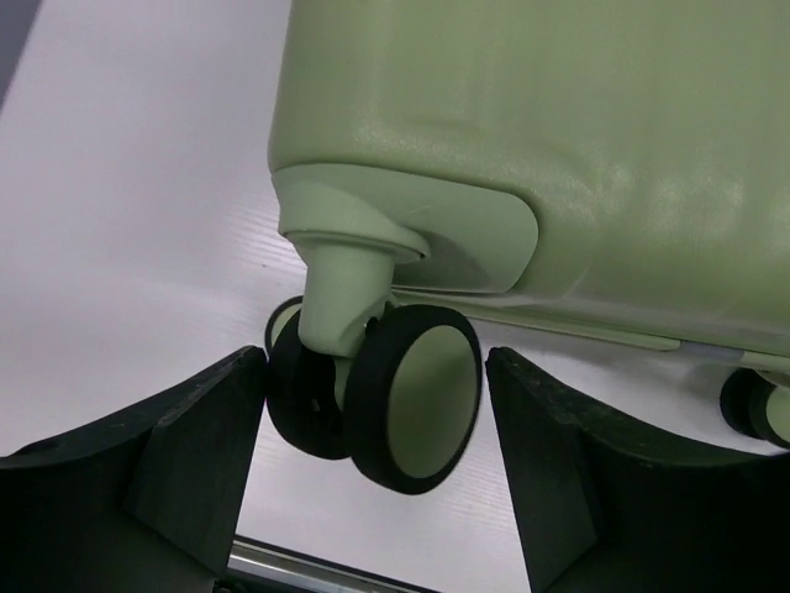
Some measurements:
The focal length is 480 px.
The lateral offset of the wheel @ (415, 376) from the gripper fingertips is 1 cm right.
